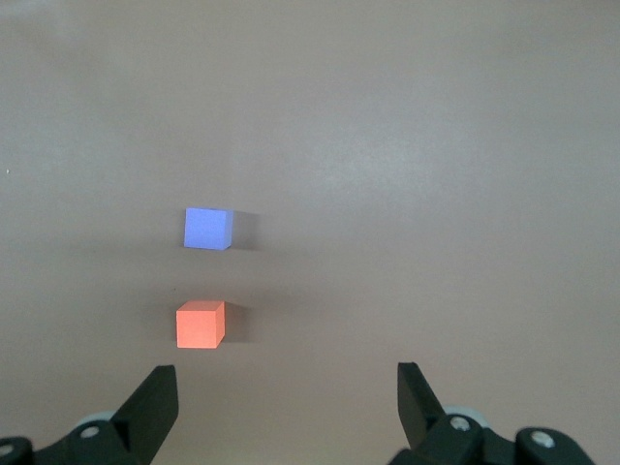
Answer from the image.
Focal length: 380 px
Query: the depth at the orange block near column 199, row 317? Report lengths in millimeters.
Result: I'd say 584 mm.
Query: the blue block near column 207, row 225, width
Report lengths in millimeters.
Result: It measures about 69 mm.
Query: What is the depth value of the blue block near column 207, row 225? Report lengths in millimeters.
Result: I'd estimate 559 mm.
